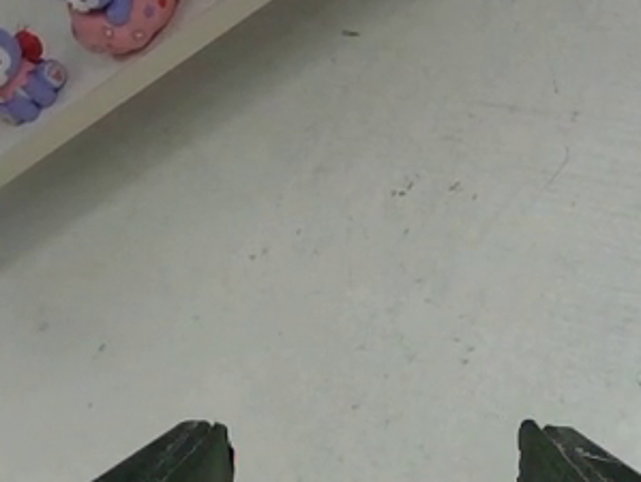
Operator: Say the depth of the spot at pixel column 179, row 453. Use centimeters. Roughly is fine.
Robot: 12 cm
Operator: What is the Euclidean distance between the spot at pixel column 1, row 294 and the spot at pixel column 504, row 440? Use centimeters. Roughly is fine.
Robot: 34 cm
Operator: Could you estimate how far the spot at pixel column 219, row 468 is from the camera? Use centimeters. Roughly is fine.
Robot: 14 cm
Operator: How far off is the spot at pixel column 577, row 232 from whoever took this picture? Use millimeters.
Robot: 323 mm
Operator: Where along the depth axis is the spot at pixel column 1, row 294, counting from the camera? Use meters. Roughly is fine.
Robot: 0.51 m
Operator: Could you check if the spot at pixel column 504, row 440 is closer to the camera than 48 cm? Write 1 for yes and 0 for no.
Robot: 1
